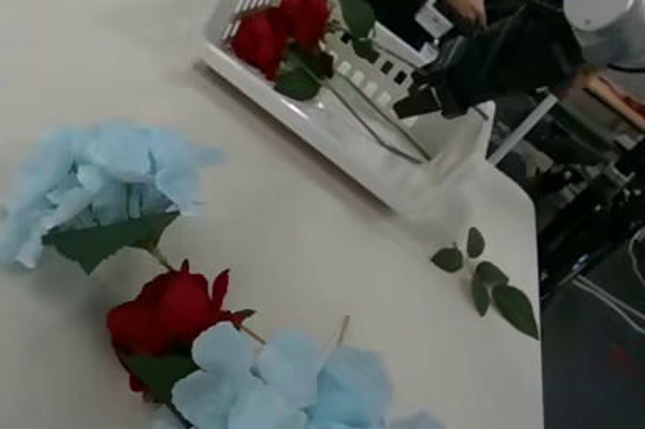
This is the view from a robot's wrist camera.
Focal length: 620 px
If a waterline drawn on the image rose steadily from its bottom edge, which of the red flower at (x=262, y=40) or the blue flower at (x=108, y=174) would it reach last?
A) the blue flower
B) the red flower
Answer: B
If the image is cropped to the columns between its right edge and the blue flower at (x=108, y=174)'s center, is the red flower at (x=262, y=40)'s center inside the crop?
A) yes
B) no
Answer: A
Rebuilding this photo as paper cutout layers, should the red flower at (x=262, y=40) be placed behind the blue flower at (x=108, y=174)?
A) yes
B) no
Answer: A
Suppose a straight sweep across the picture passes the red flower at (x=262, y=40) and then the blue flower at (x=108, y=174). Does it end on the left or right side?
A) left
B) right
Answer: A
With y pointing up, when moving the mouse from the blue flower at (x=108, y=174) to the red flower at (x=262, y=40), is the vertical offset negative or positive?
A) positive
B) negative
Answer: A
